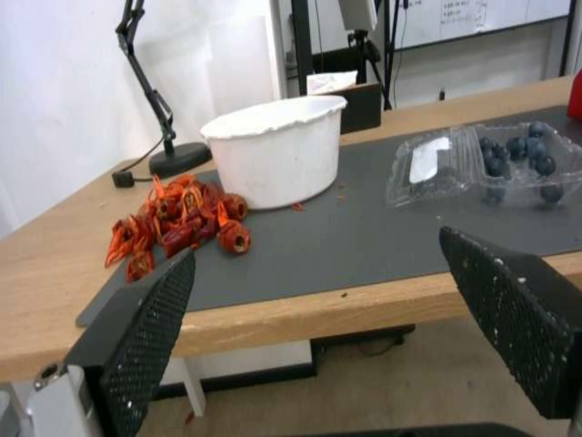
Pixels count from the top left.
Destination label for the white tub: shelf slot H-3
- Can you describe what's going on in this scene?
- A gripper with two black textured fingers is open in front of a wooden table with a dark grey mat on it. On the table are a pile of red crayfish-like pieces, a large white tub, and a clear plastic container of dark blue round fruit. A black desk lamp stands behind them, and part of a whiteboard is visible in the background.
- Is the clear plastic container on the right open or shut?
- Open
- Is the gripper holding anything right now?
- No, nothing
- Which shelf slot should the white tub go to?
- H-3
- I want the one farther from the camera, point x=503, y=411 or the white oblong sticker at x=427, y=159.
- point x=503, y=411
- How far into the scene is point x=161, y=209, counting from the camera? Give it in cm.
- ~42.7 cm
